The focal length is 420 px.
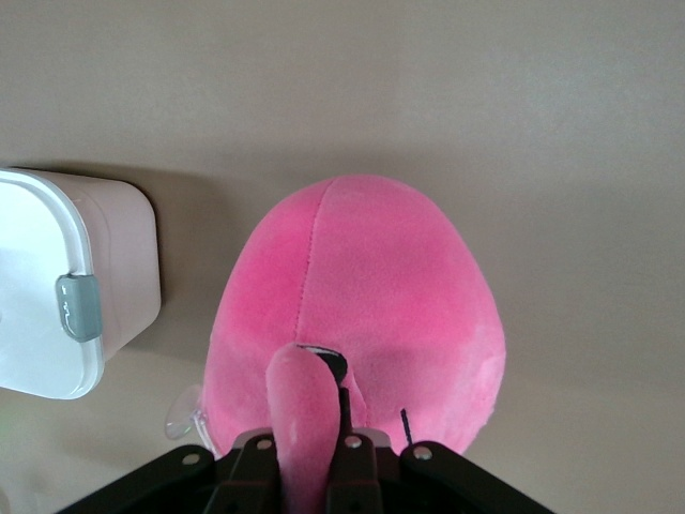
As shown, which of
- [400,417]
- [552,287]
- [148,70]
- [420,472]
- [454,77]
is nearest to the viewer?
[420,472]

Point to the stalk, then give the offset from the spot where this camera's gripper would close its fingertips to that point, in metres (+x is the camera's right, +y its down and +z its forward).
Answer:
(305, 418), offset (0.000, -0.016, -0.051)

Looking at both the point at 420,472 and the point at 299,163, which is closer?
the point at 420,472

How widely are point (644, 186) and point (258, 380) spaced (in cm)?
38.8

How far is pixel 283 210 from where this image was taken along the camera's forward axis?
200 mm

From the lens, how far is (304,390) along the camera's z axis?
12.1 centimetres

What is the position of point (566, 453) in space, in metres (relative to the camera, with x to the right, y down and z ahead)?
(0.253, 0.223, 0.469)

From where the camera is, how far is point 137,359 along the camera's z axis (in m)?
0.590

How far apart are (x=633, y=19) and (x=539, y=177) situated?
5.55 inches

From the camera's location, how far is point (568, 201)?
39.2 cm

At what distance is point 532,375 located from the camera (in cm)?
45.2

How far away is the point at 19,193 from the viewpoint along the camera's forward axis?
1.114 feet

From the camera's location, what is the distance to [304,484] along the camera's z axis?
102mm

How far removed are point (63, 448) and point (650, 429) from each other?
0.852m

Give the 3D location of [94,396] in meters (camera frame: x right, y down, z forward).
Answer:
(-0.388, 0.214, 0.637)

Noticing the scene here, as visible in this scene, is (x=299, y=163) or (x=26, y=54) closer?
(x=299, y=163)

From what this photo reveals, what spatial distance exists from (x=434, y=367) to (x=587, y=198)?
1.012 ft

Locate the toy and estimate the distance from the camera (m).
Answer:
(364, 289), 0.172 m

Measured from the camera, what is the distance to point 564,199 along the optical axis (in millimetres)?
393
